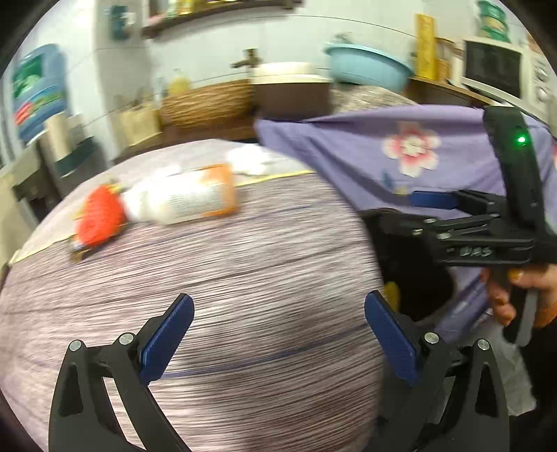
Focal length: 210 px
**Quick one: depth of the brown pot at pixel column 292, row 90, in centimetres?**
48.2 cm

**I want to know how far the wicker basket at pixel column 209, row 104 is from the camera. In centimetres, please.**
54.5 cm

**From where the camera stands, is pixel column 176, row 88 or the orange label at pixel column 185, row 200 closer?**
the orange label at pixel column 185, row 200

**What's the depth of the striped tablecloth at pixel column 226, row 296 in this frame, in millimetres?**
177 mm

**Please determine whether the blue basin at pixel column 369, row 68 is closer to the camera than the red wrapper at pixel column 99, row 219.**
no

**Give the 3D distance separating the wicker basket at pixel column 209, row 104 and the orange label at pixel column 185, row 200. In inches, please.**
19.4 in

